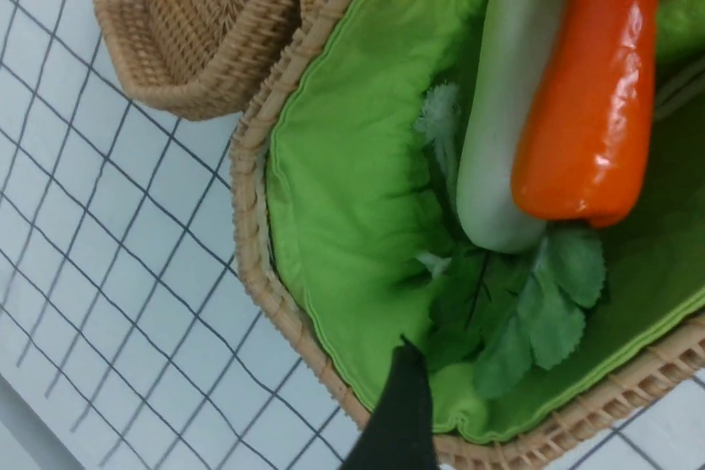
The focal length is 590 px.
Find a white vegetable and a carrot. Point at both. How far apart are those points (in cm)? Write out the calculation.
White vegetable: at (521, 20), depth ≈ 21.0 cm
Carrot: at (583, 144), depth ≈ 19.1 cm
Difference in the image plane ≈ 5.0 cm
Depth difference = 21.0 − 19.1 = 1.9 cm
Distance = √(difference in the image plane² + depth difference²) = √(5.0² + 1.9²) = 5.3 cm
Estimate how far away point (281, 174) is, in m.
0.214
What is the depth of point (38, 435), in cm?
54.2
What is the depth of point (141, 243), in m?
0.423
